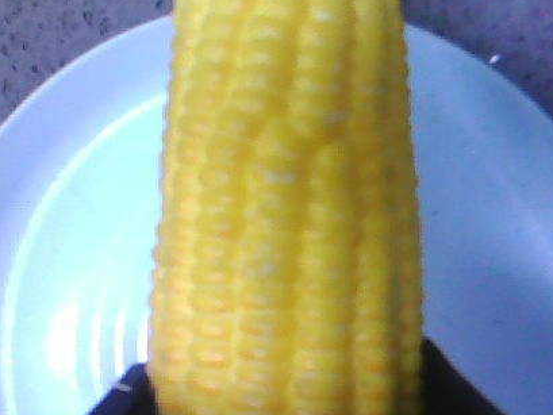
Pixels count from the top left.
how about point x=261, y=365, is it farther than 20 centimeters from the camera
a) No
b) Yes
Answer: a) No
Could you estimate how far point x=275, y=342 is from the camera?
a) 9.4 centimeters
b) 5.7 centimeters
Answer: a) 9.4 centimeters
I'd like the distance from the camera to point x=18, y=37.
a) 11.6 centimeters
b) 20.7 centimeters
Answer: b) 20.7 centimeters
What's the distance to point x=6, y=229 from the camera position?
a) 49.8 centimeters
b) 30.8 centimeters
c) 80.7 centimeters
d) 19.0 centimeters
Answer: d) 19.0 centimeters
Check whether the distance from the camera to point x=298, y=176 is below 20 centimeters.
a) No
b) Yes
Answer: b) Yes
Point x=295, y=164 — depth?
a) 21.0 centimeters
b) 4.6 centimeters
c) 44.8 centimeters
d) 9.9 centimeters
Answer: d) 9.9 centimeters
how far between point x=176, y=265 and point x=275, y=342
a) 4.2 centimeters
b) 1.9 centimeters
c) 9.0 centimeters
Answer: b) 1.9 centimeters
